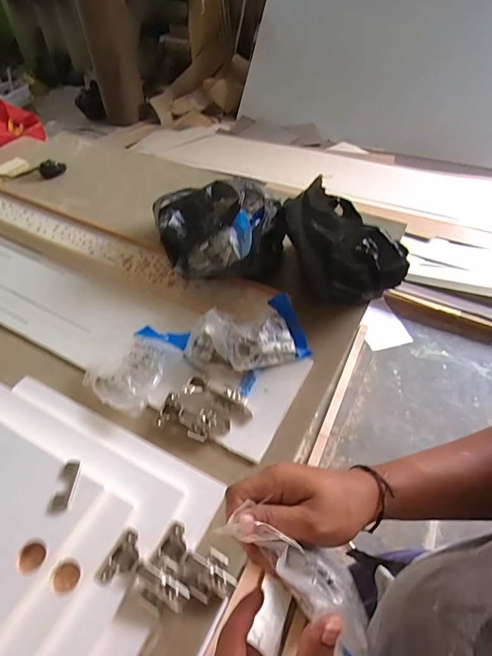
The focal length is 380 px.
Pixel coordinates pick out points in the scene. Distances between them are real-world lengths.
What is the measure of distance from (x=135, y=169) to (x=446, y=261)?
1.662 meters

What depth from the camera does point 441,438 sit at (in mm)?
1467

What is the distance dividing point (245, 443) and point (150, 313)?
13.55 inches

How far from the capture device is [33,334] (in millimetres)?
771

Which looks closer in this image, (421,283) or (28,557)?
(28,557)

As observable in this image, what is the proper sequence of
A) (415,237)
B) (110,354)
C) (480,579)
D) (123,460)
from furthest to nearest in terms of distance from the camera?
(415,237), (110,354), (123,460), (480,579)

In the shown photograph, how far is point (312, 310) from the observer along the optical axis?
0.784 metres

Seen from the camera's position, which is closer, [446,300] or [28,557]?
[28,557]

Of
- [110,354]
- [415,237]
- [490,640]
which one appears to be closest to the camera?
[490,640]

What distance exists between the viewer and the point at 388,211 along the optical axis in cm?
219.6

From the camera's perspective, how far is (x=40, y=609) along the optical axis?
0.475 m

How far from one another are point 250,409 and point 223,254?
0.333 metres

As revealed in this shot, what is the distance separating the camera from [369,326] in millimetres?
1783

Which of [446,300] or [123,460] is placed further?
[446,300]

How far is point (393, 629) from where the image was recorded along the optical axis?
1.065 feet

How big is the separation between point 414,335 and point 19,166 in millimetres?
1694

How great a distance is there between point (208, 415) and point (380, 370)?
4.077 ft

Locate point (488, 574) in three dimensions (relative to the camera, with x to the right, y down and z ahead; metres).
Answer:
(0.156, 0.159, 0.248)

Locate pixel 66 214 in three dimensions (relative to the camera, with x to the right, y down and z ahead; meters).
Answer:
(-0.461, -0.292, 0.987)

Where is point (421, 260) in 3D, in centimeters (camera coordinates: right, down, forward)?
(93.8, -36.2, 205.2)

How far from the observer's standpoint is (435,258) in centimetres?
205.4

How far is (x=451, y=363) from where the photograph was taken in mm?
1721

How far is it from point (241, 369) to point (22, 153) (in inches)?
42.17
